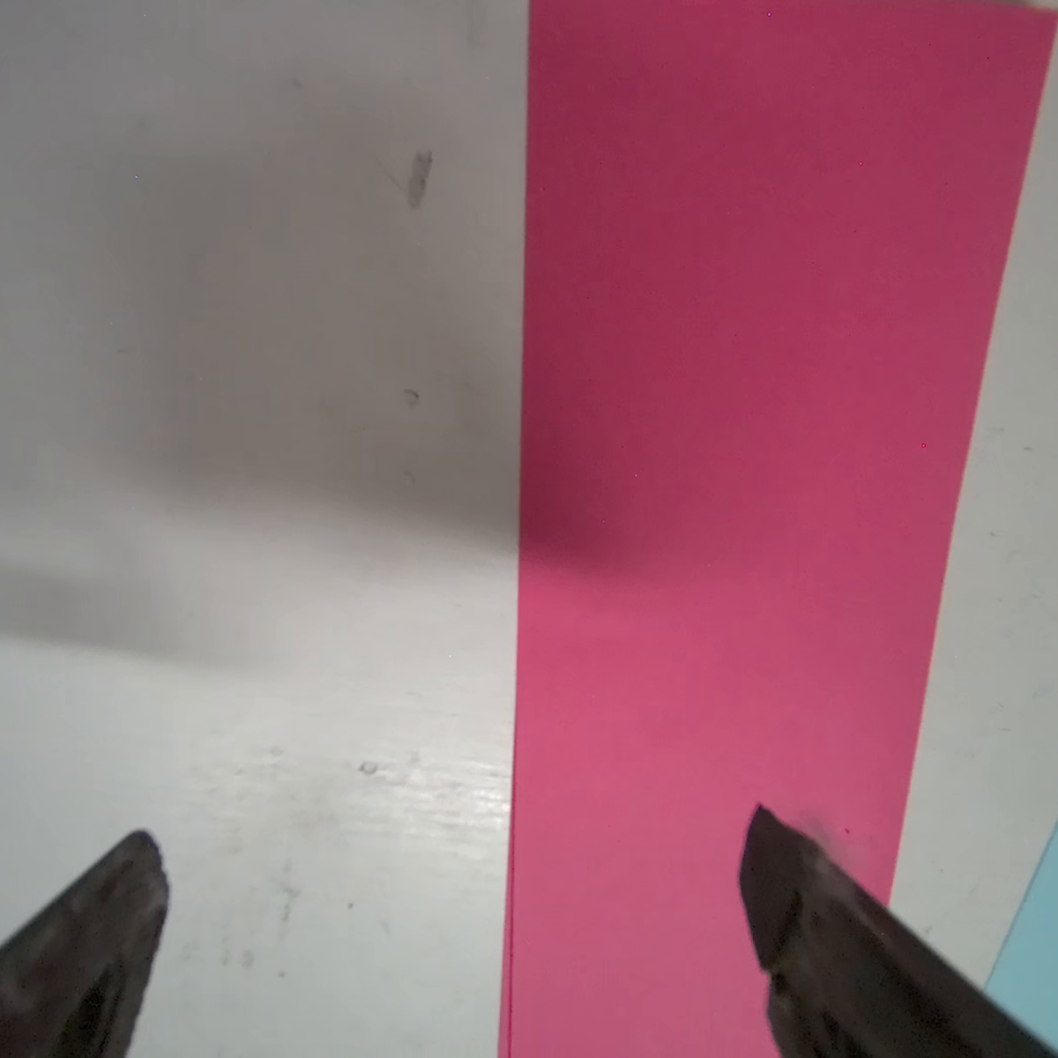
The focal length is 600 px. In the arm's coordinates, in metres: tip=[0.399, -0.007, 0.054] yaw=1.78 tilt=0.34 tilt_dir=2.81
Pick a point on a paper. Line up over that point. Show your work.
Paper: pixel (780, 156)
Going straight down, the gripper lands at: (425, 721)
Error right in the image ≈ 0.072 m
Error up in the image ≈ 0.113 m
Image right, in the arm's axes = (cos(yaw), sin(yaw)) = (cos(1.78), sin(1.78)) = (-0.208, 0.978)
Image up, in the arm's axes = (-sin(yaw), cos(yaw)) = (-0.978, -0.208)
Move = error right · image right + error up · image up = 0.072 · (-0.208, 0.978) + 0.113 · (-0.978, -0.208) = (-0.125, 0.047) m
Target = tip + move = (0.399, -0.007) + (-0.125, 0.047) = (0.274, 0.040) m
Distance to move = √((-0.125)² + 0.047²) = 0.134 m
Lined up to begin with (within 0.02 m)? 0.134 ≥ 0.02, so no
